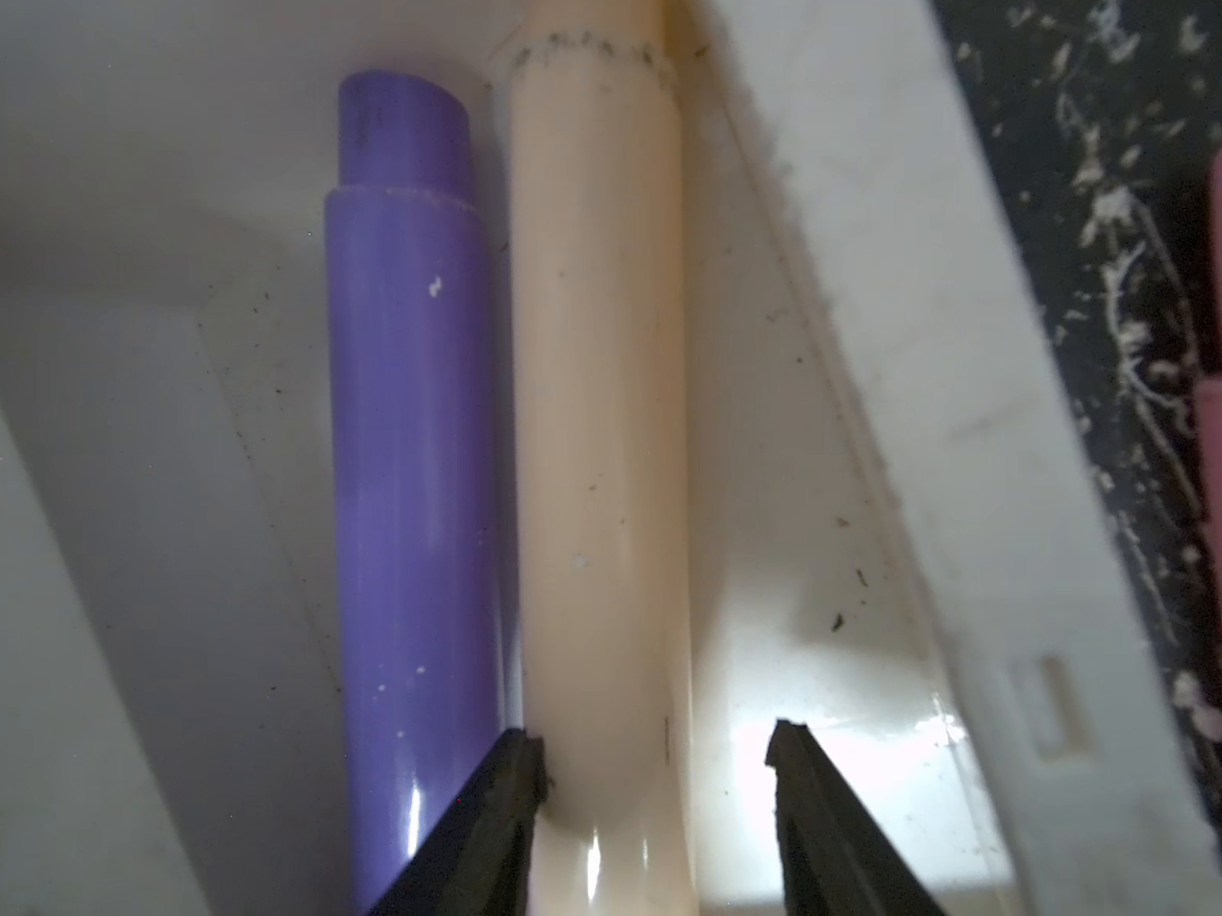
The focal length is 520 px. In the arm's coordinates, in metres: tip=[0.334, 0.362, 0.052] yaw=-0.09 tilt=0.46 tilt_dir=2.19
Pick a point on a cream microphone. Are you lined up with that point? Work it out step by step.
Cream microphone: pixel (600, 384)
Where the gripper would land: (662, 754)
Offset right in the picture ~ -0.009 m
Offset up in the picture ~ 0.061 m
Picture right, in the arm's axes = (cos(yaw), sin(yaw)) = (cos(-0.09), sin(-0.09)) = (0.996, -0.090)
Picture up, in the arm's axes = (-sin(yaw), cos(yaw)) = (0.090, 0.996)
Move = offset right * picture right + offset up * picture up = -0.009 * (0.996, -0.090) + 0.061 * (0.090, 0.996) = (-0.003, 0.062) m
Goal = tip + move = (0.334, 0.362) + (-0.003, 0.062) = (0.331, 0.424) m
Length of the move = sqrt((-0.003)**2 + 0.062**2) = 0.062 m
Lined up (within 0.02 m)? 0.062 >= 0.02, so no
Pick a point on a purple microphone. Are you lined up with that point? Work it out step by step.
Purple microphone: pixel (410, 384)
Where the gripper would land: (662, 754)
Offset right in the picture ~ -0.051 m
Offset up in the picture ~ 0.062 m
Picture right, in the arm's axes = (cos(yaw), sin(yaw)) = (cos(-0.09), sin(-0.09)) = (0.996, -0.090)
Picture up, in the arm's axes = (-sin(yaw), cos(yaw)) = (0.090, 0.996)
Move = offset right * picture right + offset up * picture up = -0.051 * (0.996, -0.090) + 0.062 * (0.090, 0.996) = (-0.045, 0.066) m
Goal = tip + move = (0.334, 0.362) + (-0.045, 0.066) = (0.289, 0.428) m
Length of the move = sqrt((-0.045)**2 + 0.066**2) = 0.080 m
Lined up (within 0.02 m)? 0.080 >= 0.02, so no
